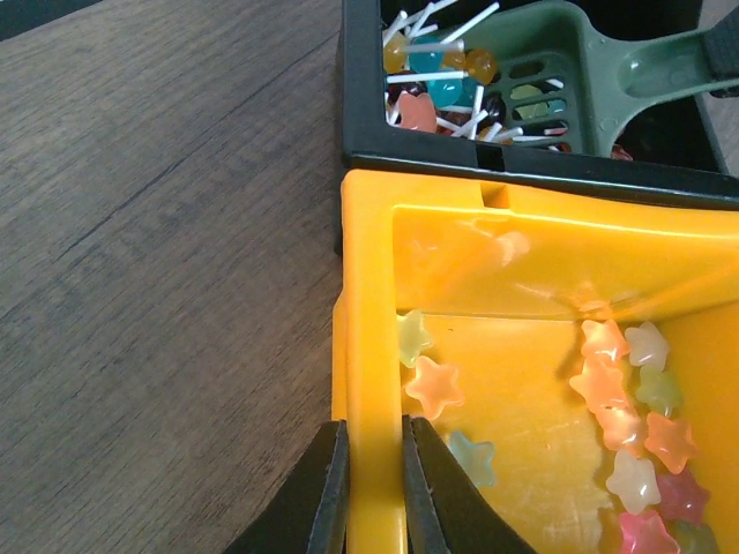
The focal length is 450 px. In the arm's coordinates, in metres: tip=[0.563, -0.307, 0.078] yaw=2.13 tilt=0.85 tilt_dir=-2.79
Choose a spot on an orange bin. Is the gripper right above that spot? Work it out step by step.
Orange bin: pixel (504, 264)
Spot straight below the gripper: (377, 445)
Error right in the image: about 0.038 m
Error up in the image: about 0.048 m
Image right, in the arm's axes = (cos(yaw), sin(yaw)) = (cos(2.13), sin(2.13)) = (-0.531, 0.848)
Image up, in the arm's axes = (-sin(yaw), cos(yaw)) = (-0.848, -0.531)
Move = error right * image right + error up * image up = 0.038 * (-0.531, 0.848) + 0.048 * (-0.848, -0.531) = (-0.061, 0.007) m
Target = tip + move = (0.563, -0.307) + (-0.061, 0.007) = (0.502, -0.300) m
Distance to move = sqrt((-0.061)^2 + 0.007^2) = 0.061 m
Lined up (within 0.02 m)? 0.061 >= 0.02, so no
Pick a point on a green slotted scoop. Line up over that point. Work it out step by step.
Green slotted scoop: pixel (581, 81)
Spot straight below the gripper: (377, 445)
Error right in the image: about 0.079 m
Error up in the image: about 0.125 m
Image right, in the arm's axes = (cos(yaw), sin(yaw)) = (cos(2.13), sin(2.13)) = (-0.531, 0.848)
Image up, in the arm's axes = (-sin(yaw), cos(yaw)) = (-0.848, -0.531)
Move = error right * image right + error up * image up = 0.079 * (-0.531, 0.848) + 0.125 * (-0.848, -0.531) = (-0.148, 0.001) m
Target = tip + move = (0.563, -0.307) + (-0.148, 0.001) = (0.415, -0.306) m
Distance to move = sqrt((-0.148)^2 + 0.001^2) = 0.148 m
Lined up to begin with (within 0.02 m)? 0.148 >= 0.02, so no
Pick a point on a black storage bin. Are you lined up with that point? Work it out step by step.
Black storage bin: pixel (678, 172)
Spot straight below the gripper: (377, 445)
Error right in the image: about 0.077 m
Error up in the image: about 0.067 m
Image right, in the arm's axes = (cos(yaw), sin(yaw)) = (cos(2.13), sin(2.13)) = (-0.531, 0.848)
Image up, in the arm's axes = (-sin(yaw), cos(yaw)) = (-0.848, -0.531)
Move = error right * image right + error up * image up = 0.077 * (-0.531, 0.848) + 0.067 * (-0.848, -0.531) = (-0.098, 0.030) m
Target = tip + move = (0.563, -0.307) + (-0.098, 0.030) = (0.465, -0.277) m
Distance to move = sqrt((-0.098)^2 + 0.030^2) = 0.102 m
Lined up (within 0.02 m)? 0.102 >= 0.02, so no
